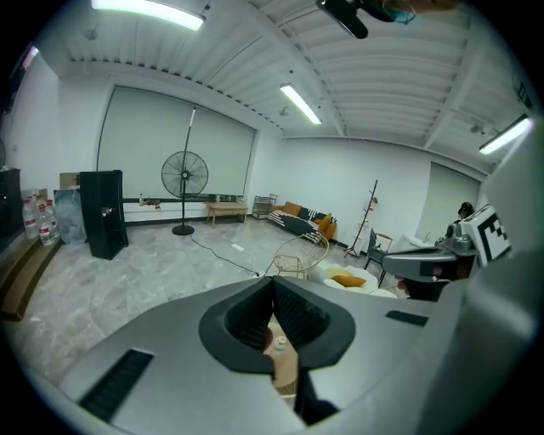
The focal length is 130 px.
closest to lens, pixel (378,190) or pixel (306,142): Pixel (378,190).
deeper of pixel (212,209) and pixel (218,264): Pixel (212,209).
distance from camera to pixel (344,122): 234 centimetres.
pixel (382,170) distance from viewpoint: 227 centimetres.
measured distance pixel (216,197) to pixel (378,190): 390 centimetres.
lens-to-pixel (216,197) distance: 311 centimetres.
